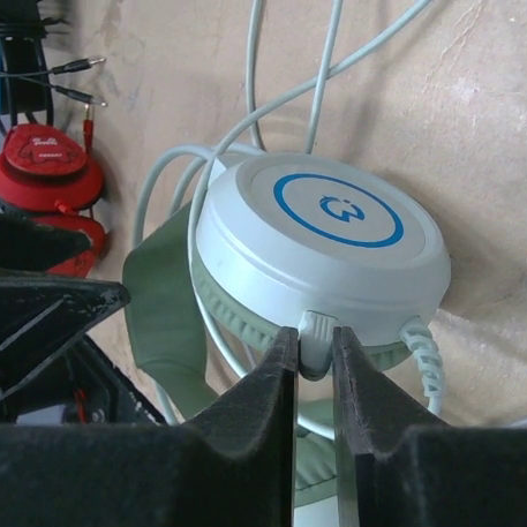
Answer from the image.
Q: how far are the fingertips from the red headphones? Roughly is fine. Answer: 13 inches
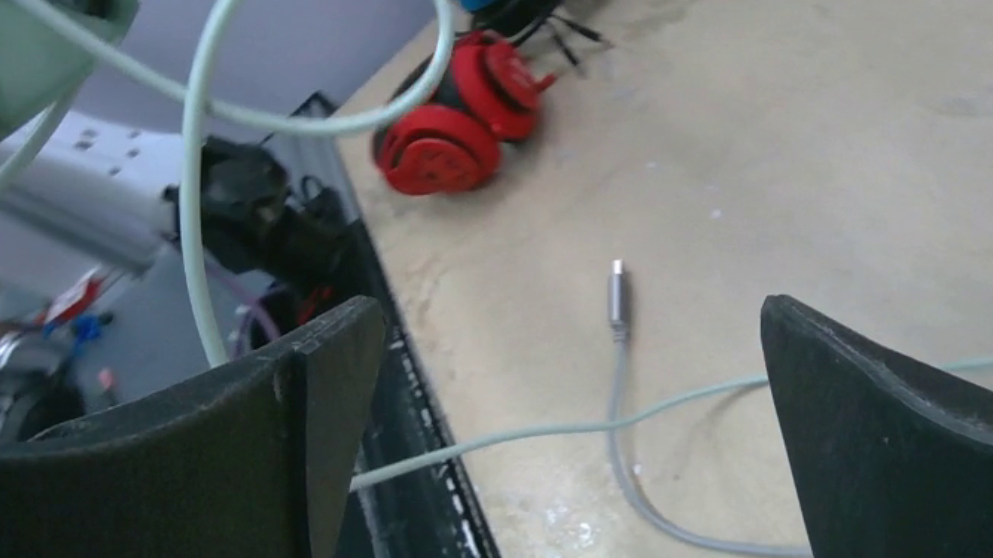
Q: how far are the fingertips from the red headset? Roughly is fine. Answer: 15 inches
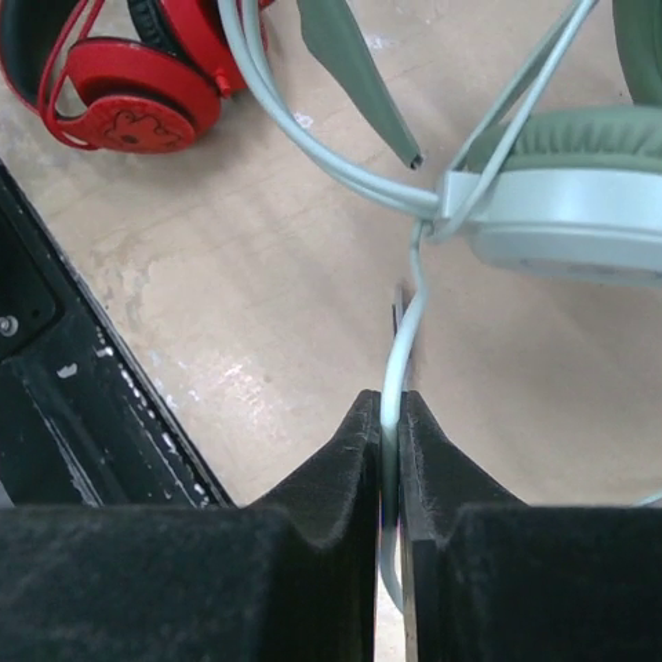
Q: how far are the fingertips from the red headset? Roughly is fine. Answer: 11 inches
